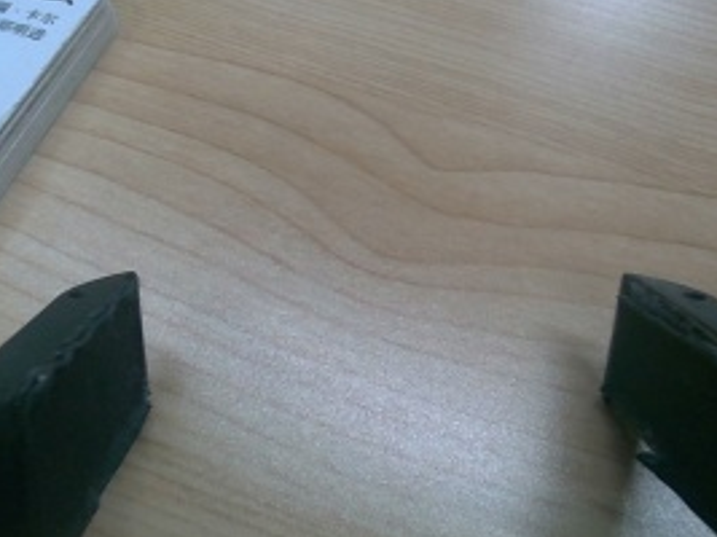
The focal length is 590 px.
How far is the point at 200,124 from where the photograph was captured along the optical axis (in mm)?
131

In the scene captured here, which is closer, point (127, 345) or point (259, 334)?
point (127, 345)

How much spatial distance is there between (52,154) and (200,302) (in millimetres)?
52

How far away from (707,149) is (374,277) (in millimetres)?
81

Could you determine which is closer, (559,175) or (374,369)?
(374,369)

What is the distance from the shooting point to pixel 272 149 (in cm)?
12.9

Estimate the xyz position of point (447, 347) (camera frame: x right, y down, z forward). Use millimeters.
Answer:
(16, 14, 107)

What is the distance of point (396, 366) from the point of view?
0.10 m

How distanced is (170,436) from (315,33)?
103 millimetres

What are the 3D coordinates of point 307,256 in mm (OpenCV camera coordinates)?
(-10, -2, 115)

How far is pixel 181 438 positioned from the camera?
97mm

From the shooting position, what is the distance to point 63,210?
0.12 metres

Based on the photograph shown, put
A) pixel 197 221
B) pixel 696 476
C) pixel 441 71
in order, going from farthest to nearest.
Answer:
pixel 441 71, pixel 197 221, pixel 696 476

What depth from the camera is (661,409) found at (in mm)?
79

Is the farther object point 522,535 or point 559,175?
point 559,175

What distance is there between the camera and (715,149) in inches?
5.23

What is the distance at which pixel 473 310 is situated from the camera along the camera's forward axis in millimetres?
111

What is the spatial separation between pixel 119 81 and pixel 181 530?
0.336 ft

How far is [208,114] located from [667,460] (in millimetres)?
111

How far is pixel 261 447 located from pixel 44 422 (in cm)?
4.3

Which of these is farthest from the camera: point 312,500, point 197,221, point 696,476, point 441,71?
point 441,71

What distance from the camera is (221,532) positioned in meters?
0.09

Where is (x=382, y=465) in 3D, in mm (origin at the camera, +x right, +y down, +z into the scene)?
(4, 33, 97)
